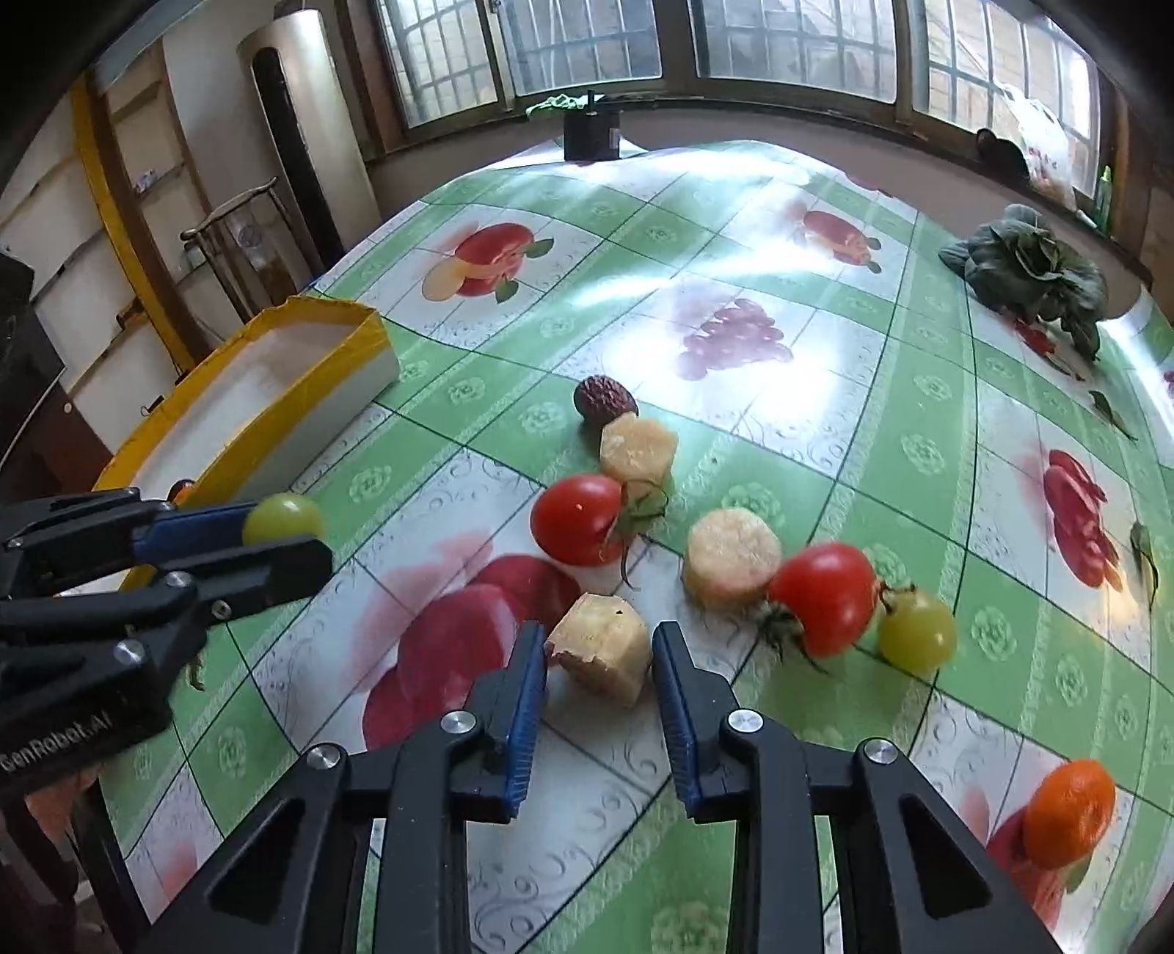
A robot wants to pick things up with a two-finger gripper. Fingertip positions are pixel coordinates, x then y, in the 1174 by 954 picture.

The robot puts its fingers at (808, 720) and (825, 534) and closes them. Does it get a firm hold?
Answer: Yes

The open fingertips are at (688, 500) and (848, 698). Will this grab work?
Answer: Yes

